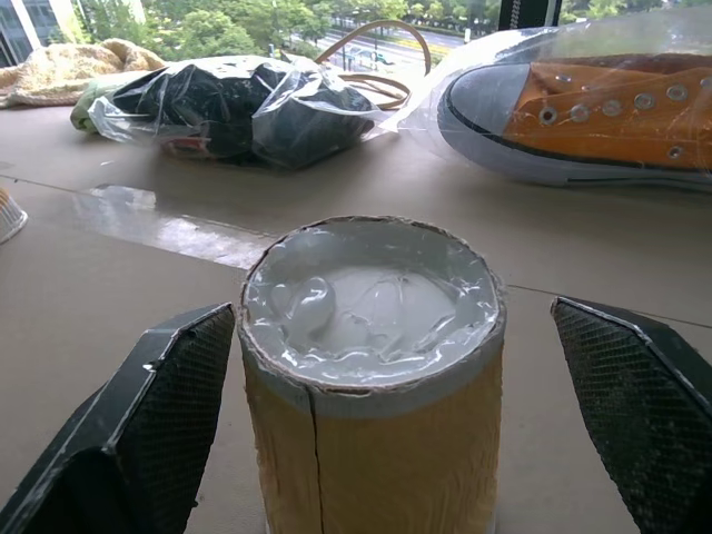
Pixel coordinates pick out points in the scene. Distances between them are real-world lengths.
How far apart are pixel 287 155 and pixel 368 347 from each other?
0.270 metres

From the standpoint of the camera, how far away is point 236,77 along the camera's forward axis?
12.57 inches

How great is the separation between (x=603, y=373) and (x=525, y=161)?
236 mm

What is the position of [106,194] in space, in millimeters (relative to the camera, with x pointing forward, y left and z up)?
(330, 183, 55)

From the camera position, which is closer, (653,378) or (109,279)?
(653,378)

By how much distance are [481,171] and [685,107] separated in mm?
121

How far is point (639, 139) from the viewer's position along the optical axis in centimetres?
26.6

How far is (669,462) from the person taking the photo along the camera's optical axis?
6.4cm

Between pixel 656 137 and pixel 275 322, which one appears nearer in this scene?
pixel 275 322

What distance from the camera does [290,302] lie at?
0.290ft

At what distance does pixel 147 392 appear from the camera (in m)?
0.064

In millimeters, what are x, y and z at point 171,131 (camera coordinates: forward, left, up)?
(332, 135, 103)

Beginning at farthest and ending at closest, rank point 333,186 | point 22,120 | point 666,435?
1. point 22,120
2. point 333,186
3. point 666,435

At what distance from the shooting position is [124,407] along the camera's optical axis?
0.061 m

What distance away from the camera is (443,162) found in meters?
0.335

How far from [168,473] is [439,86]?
311 mm

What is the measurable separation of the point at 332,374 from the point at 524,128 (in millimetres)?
259

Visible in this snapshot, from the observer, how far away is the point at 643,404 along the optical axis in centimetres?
6.9

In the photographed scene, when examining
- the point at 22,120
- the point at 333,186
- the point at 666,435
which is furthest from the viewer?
the point at 22,120

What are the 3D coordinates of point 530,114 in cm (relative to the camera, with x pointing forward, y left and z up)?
(28.2, -11.5, 9.9)

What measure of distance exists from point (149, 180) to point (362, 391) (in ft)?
1.058

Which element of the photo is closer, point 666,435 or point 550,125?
point 666,435

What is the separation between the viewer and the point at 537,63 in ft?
0.959
